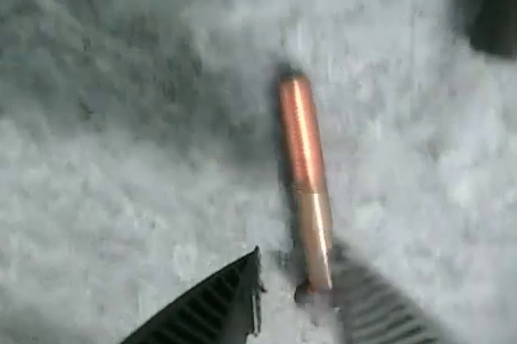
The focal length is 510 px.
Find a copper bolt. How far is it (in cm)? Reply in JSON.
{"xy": [296, 99], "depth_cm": 13.4}
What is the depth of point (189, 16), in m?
0.132
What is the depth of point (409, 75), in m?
0.135
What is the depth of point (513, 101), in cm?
13.6
